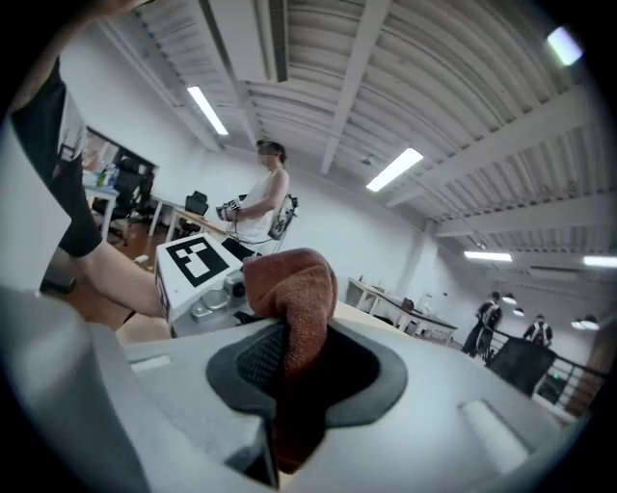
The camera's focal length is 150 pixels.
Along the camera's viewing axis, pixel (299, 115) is 2.10 m out.
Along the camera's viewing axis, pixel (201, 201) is 2.60 m out.
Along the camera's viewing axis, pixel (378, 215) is 3.44 m out.
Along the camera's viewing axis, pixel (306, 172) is 3.34 m out.
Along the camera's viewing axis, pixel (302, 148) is 3.14 m out.
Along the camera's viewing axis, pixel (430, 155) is 1.68 m out.
